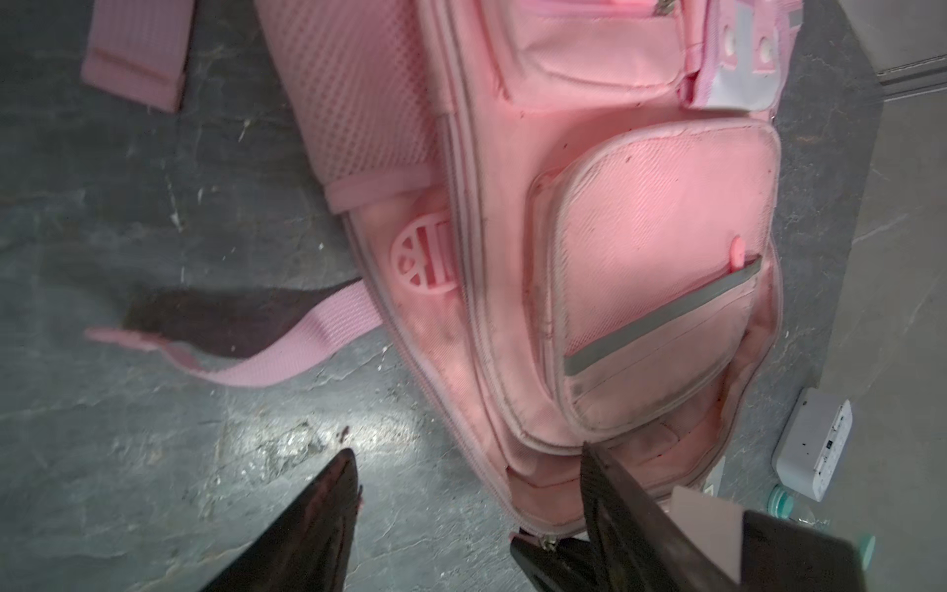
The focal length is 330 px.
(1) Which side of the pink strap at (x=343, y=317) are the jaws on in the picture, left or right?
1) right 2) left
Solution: 1
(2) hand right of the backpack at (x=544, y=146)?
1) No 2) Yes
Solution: 1
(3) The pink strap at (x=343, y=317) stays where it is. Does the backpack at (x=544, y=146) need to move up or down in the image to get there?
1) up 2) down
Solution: 2
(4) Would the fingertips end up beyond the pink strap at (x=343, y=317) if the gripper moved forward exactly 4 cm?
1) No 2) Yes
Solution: 1
